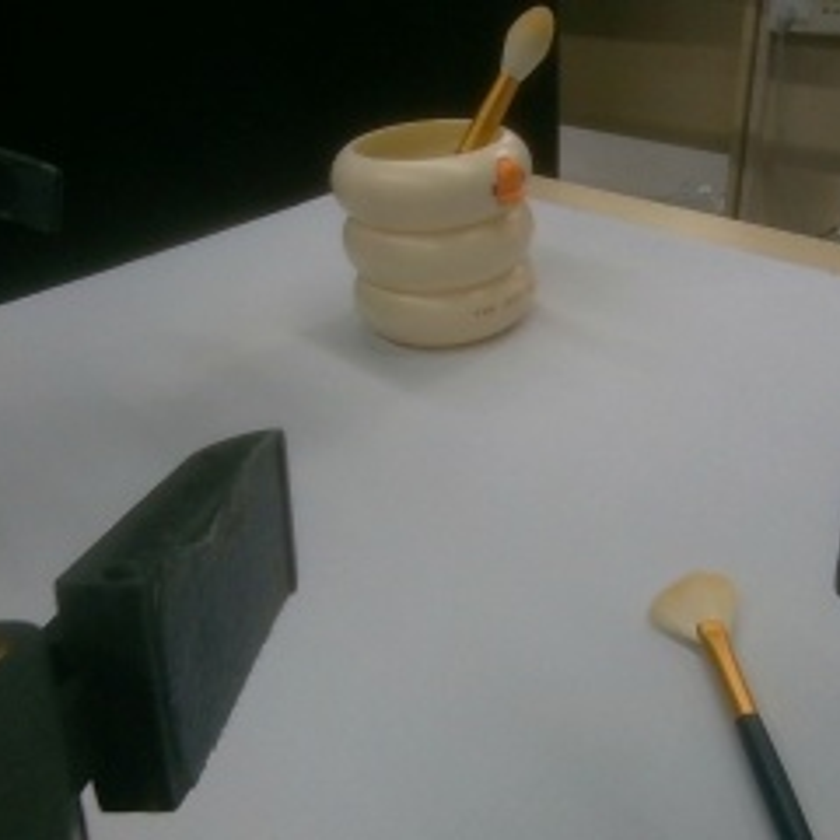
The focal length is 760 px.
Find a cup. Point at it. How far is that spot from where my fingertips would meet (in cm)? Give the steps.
Where the fingertips would meet: pixel (556, 464), depth ≈ 11.2 cm
Cup: pixel (439, 229), depth ≈ 36.9 cm
Ahead = object depth - fingertip depth = 36.9 - 11.2 = 25.7 cm
Right of the fingertips ≈ -3.6 cm
Down from the fingertips ≈ -9.9 cm
Distance = sqrt(ahead^2 + right^2 + down^2) = sqrt(25.7^2 + (-3.6)^2 + (-9.9)^2) = 27.8 cm
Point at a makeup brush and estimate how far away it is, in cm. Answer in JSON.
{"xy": [694, 603], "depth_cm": 24.6}
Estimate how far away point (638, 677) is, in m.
0.23
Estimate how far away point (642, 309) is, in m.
0.43
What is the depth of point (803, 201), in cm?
190.4
